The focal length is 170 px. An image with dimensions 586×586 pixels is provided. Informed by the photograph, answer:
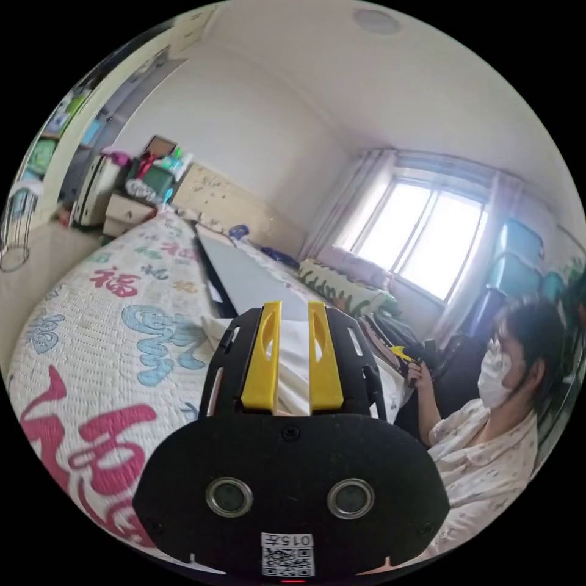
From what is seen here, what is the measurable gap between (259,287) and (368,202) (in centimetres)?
262.2

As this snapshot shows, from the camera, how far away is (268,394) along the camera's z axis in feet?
0.210

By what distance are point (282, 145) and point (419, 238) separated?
8.622 ft

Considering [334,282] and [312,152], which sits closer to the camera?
[334,282]

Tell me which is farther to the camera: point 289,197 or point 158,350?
point 289,197

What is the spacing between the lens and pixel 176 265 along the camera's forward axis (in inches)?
23.20

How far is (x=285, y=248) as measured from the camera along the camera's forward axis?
10.472ft

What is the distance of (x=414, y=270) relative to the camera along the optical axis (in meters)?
2.077

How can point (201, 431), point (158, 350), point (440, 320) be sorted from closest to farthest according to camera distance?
point (201, 431) < point (158, 350) < point (440, 320)

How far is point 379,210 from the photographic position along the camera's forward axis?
8.517ft

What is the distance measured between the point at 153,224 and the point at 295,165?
2.562 m

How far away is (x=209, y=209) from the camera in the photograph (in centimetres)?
210.2

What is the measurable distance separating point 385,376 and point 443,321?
1339 mm

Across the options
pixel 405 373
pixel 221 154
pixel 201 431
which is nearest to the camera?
pixel 201 431

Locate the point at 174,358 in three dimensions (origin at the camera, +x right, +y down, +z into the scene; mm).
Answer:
(-221, 108, 253)

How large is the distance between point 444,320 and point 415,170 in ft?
7.957

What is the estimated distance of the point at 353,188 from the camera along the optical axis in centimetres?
254.6

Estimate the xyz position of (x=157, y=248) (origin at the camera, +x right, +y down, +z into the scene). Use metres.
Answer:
(-0.664, -0.241, 0.633)

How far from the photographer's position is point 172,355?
25.5 cm

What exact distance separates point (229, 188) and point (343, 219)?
183.8cm

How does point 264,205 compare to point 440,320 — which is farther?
point 264,205

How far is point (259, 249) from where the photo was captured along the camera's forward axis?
264.1 cm

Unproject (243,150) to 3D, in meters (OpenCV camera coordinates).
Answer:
(-0.801, -2.238, 1.930)
